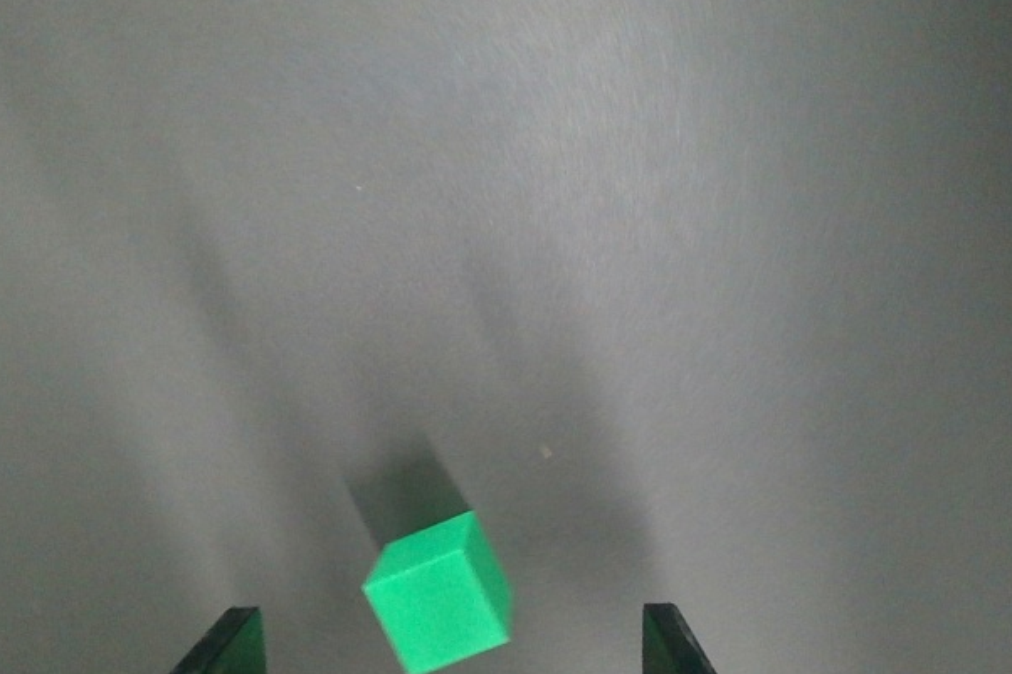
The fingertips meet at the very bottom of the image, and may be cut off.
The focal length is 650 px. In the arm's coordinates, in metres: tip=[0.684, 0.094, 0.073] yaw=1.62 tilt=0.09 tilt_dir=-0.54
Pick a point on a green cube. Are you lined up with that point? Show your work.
Green cube: pixel (436, 589)
Where the gripper would land: (470, 576)
Offset right in the image ~ -0.011 m
Offset up in the image ~ -0.004 m
Image right, in the arm's axes = (cos(yaw), sin(yaw)) = (cos(1.62), sin(1.62)) = (-0.049, 0.999)
Image up, in the arm's axes = (-sin(yaw), cos(yaw)) = (-0.999, -0.049)
Move = offset right * image right + offset up * image up = -0.011 * (-0.049, 0.999) + (-0.004) * (-0.999, -0.049) = (0.005, -0.011) m
Target = tip + move = (0.684, 0.094) + (0.005, -0.011) = (0.689, 0.083) m
Length of the move = sqrt(0.005**2 + (-0.011)**2) = 0.012 m
Lined up (within 0.02 m)? 0.012 < 0.02, so yes
